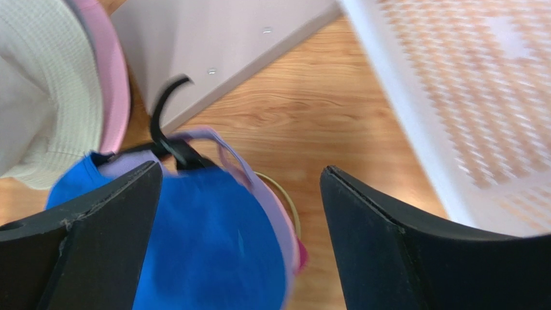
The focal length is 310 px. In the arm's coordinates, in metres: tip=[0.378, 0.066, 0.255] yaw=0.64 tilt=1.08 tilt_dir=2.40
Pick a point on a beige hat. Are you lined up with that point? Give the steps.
Beige hat: at (19, 113)
Where the gripper would land if lowered vertically: (311, 180)
Offset right in the picture ≈ -0.299 m
Offset up in the picture ≈ 0.076 m
Picture right, in the arm's axes = (cos(yaw), sin(yaw)) = (cos(0.64), sin(0.64)) = (0.802, 0.597)
Picture up, in the arm's axes = (-sin(yaw), cos(yaw)) = (-0.597, 0.802)
Move = offset right · picture right + offset up · picture up = -0.299 · (0.802, 0.597) + 0.076 · (-0.597, 0.802) = (-0.285, -0.118) m
Goal = tip + move = (0.378, 0.066) + (-0.285, -0.118) = (0.093, -0.052) m
Distance to move = √((-0.285)² + (-0.118)²) = 0.308 m
Lined up (within 0.02 m)? 0.308 ≥ 0.02, so no
